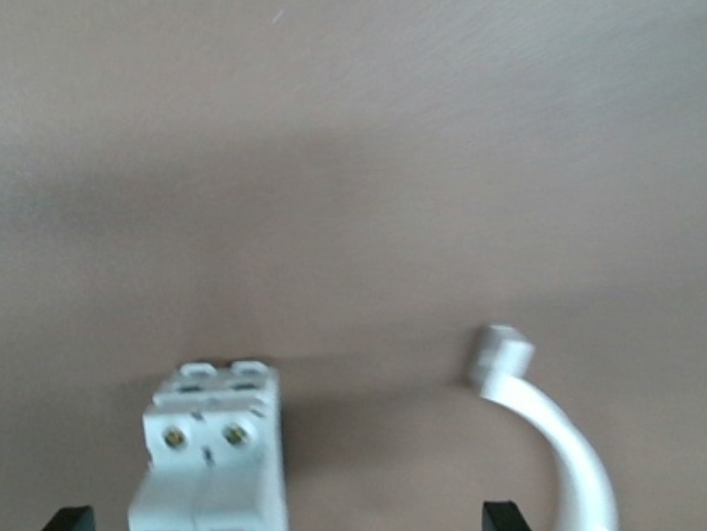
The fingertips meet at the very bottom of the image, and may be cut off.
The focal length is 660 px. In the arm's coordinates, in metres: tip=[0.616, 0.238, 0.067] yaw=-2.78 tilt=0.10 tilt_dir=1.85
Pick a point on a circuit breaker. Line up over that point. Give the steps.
Circuit breaker: at (207, 511)
Spot straight below the gripper: (302, 403)
Error right in the picture ≈ -0.022 m
Error up in the picture ≈ -0.004 m
Picture right, in the arm's axes = (cos(yaw), sin(yaw)) = (cos(-2.78), sin(-2.78)) = (-0.935, -0.354)
Picture up, in the arm's axes = (-sin(yaw), cos(yaw)) = (0.354, -0.935)
Move = error right * picture right + error up * picture up = -0.022 * (-0.935, -0.354) + (-0.004) * (0.354, -0.935) = (0.019, 0.012) m
Goal = tip + move = (0.616, 0.238) + (0.019, 0.012) = (0.635, 0.250) m
Length of the move = sqrt(0.019^2 + 0.012^2) = 0.022 m
Lined up before the move (within 0.02 m)? 0.022 >= 0.02, so no
